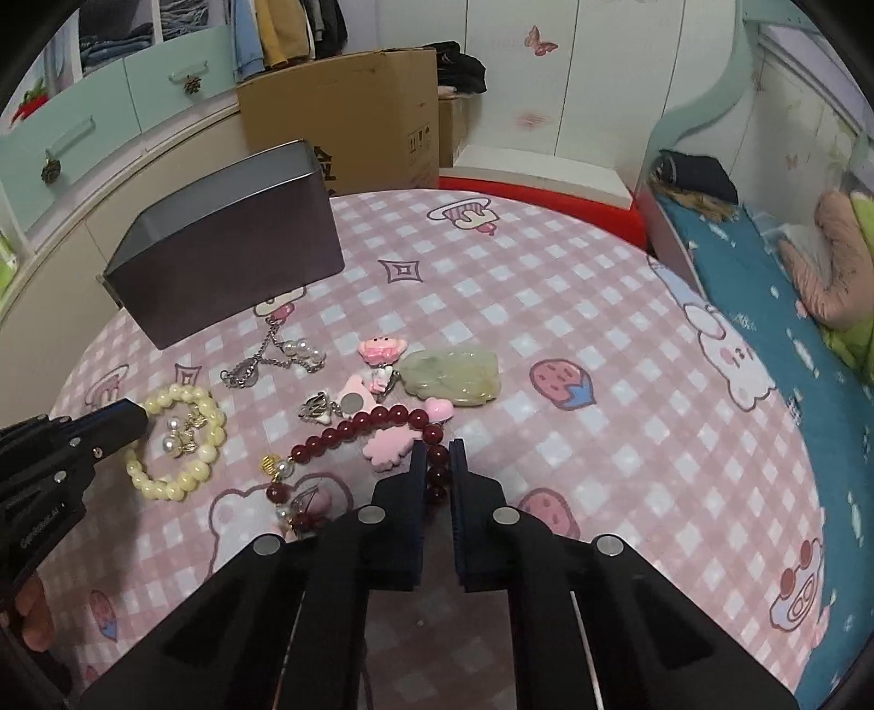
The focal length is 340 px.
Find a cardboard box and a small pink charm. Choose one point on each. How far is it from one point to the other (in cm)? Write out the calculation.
Cardboard box: pixel (456, 112), depth ≈ 89.4 cm
Small pink charm: pixel (377, 351), depth ≈ 15.3 cm
Offset across the image ≈ 84.5 cm
Depth offset = 89.4 - 15.3 = 74.1 cm
Straight-line distance = √(offset across the image² + depth offset²) = √(84.5² + 74.1²) = 112.4 cm
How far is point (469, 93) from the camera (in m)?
0.88
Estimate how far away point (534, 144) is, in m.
1.13
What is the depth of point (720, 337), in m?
0.16
